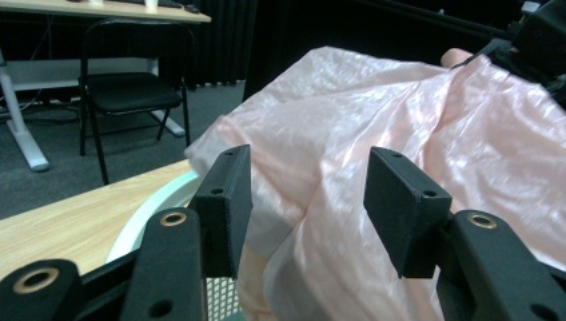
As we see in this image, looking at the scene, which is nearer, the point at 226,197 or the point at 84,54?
the point at 226,197

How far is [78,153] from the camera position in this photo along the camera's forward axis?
62.97 inches

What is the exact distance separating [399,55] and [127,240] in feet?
4.457

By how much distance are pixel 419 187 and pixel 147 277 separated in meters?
0.069

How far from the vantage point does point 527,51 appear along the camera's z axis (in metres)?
0.201

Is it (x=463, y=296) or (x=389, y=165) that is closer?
(x=463, y=296)

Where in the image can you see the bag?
(373, 126)

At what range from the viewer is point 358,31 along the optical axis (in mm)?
1366

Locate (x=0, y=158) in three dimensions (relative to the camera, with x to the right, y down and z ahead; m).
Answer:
(-1.425, -0.012, 1.454)

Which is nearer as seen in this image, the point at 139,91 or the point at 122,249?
the point at 122,249

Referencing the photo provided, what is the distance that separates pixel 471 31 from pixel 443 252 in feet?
4.350

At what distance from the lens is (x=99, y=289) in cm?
6.3

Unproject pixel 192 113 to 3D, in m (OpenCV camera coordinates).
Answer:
(-0.705, -0.374, 2.263)

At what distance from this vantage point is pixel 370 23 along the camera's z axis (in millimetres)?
1317

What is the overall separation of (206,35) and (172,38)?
1.394 m

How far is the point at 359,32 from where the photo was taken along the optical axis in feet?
4.478

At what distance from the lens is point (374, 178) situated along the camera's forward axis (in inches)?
4.11

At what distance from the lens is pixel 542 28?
187mm
